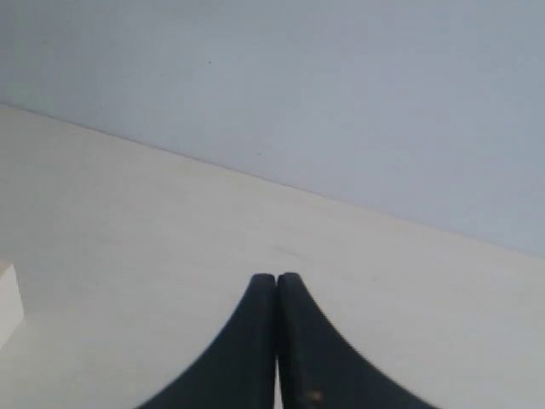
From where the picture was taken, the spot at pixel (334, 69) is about 21.3 in away.
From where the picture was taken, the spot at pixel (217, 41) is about 21.5 in away.
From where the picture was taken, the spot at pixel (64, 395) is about 14.2 in away.
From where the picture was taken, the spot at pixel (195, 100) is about 23.7 in away.
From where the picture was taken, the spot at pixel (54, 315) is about 16.4 in away.
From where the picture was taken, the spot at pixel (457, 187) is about 24.2 in away.
